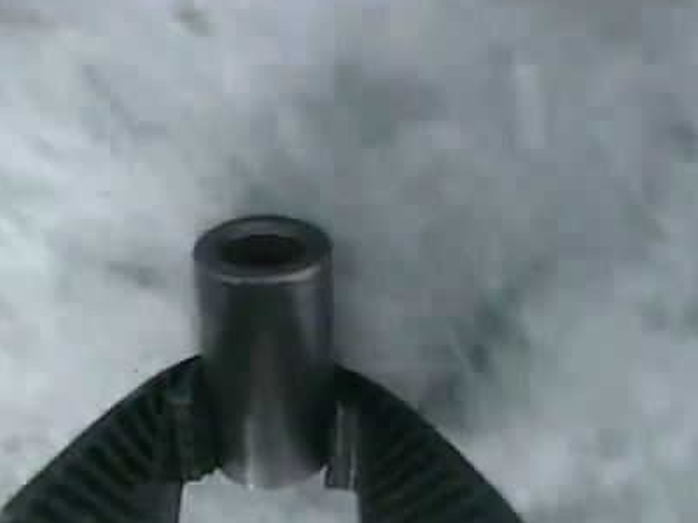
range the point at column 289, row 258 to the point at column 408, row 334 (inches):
0.9
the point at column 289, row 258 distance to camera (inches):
4.3
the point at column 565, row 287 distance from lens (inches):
4.5
